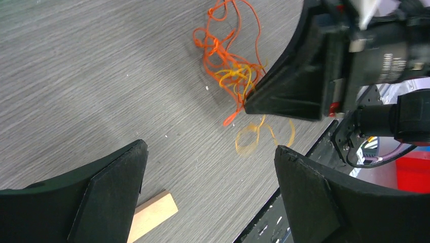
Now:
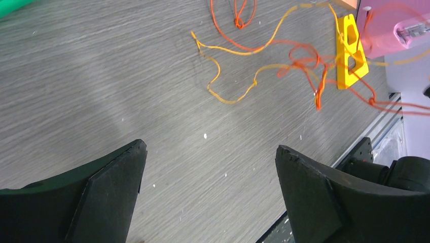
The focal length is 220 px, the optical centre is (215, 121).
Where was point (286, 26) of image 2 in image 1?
out of view
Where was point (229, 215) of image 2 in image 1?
[244, 164]
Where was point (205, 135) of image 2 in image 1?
[206, 88]
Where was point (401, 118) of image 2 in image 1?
hidden
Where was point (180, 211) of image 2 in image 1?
[195, 161]
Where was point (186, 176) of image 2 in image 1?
[195, 127]
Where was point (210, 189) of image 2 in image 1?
[220, 138]
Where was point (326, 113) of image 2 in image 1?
hidden
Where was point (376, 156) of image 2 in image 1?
[387, 102]
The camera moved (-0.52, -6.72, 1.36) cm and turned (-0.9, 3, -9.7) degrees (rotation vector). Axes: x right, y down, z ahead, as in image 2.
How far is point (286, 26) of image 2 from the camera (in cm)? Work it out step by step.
In image 1: out of view, so can't triangulate
Depth ≈ 33.0 cm
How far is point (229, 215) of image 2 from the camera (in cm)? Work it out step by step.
In image 1: (244, 164)
Lens distortion: small
Without the rotation = (244, 164) rotated by (0.9, -3, 9.7) degrees = (225, 164)
Disparity in y = 164 − 215 = -51 px
Pixels from centre = 164 − 121 = 43 px
Depth = (focal length × move down − pixels from centre × move ahead) ÷ disparity = (220 × (-6.72) − 43 × 1.36) ÷ (-51) = (-1478.4 − 58.48) ÷ (-51) = -1536.88 ÷ (-51) = 30.1 cm
